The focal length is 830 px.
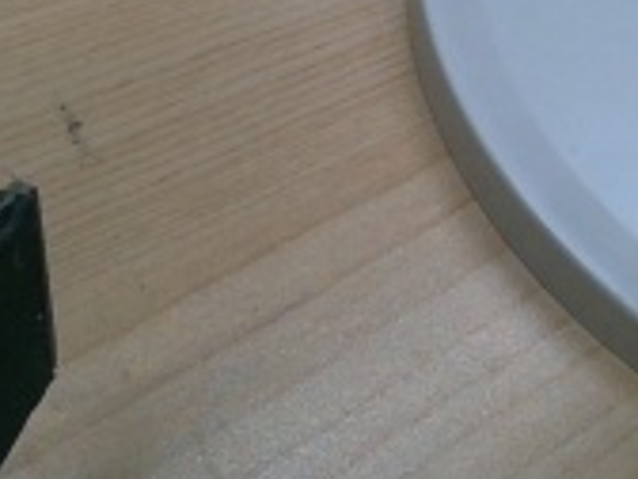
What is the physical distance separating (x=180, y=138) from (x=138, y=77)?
17 mm

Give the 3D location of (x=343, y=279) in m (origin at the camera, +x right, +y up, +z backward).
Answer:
(0.004, -0.007, -0.142)

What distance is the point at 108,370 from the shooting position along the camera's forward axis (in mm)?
133

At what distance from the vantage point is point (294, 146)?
0.15 m

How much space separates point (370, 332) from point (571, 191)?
42mm

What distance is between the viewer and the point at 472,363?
137 millimetres

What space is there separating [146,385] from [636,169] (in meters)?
0.09

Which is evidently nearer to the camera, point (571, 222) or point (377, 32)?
point (571, 222)

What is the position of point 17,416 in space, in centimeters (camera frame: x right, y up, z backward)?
(-3.1, -1.8, -8.7)

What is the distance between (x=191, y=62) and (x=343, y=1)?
0.04 metres

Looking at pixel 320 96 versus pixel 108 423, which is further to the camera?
pixel 320 96

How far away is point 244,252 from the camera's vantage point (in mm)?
144

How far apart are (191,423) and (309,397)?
0.02 m

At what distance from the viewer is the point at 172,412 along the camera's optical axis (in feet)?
0.43

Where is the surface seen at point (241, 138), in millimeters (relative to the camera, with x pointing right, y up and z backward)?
(-15, 19, -155)

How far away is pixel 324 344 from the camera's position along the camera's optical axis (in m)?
0.14

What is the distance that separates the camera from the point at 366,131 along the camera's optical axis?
0.16 meters

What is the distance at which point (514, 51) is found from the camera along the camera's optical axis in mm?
154

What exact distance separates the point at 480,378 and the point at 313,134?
0.05 m

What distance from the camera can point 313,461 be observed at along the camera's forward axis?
128 millimetres
